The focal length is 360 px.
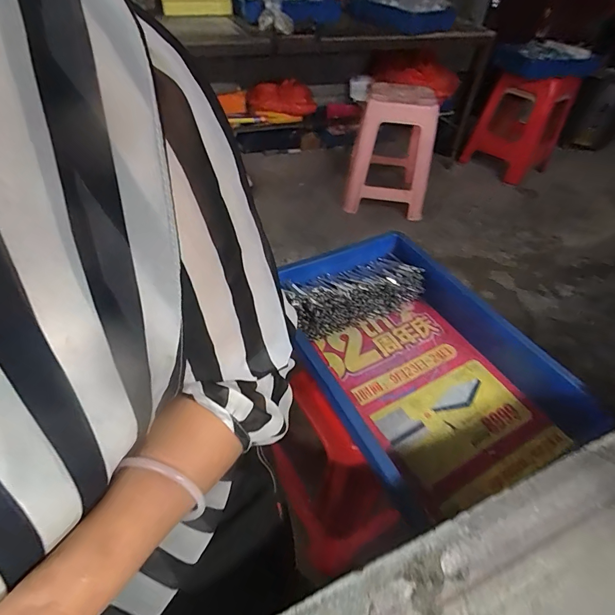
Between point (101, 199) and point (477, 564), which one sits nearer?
point (101, 199)

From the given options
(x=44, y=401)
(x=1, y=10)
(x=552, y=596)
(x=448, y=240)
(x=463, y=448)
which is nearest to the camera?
(x=1, y=10)

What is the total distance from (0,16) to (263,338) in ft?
0.655

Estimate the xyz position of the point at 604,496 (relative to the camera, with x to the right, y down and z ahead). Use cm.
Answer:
(22.8, 14.5, 28.0)

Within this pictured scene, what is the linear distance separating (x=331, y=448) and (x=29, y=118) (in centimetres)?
48.7

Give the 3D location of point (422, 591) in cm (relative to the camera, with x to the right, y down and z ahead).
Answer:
(7.5, 18.4, 23.6)

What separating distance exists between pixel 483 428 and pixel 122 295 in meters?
0.480

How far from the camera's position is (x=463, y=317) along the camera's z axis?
22.63 inches

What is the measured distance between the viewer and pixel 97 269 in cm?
14.8

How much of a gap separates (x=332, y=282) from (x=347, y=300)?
51mm

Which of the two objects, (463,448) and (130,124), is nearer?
(130,124)

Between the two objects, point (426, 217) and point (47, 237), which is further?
point (426, 217)

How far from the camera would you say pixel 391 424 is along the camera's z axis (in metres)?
0.485

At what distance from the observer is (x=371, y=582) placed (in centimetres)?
23.7

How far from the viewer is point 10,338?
0.140 meters

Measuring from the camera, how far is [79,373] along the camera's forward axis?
16.3 centimetres

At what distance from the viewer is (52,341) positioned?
0.148 m

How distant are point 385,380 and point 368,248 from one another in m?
0.244

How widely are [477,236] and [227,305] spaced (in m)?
1.522

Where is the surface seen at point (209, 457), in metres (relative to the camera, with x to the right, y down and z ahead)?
(-0.065, 0.100, 0.245)

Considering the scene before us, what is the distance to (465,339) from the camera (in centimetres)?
57.8

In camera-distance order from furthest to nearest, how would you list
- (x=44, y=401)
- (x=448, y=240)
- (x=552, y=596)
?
(x=448, y=240), (x=552, y=596), (x=44, y=401)

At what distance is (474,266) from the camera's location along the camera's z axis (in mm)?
1390
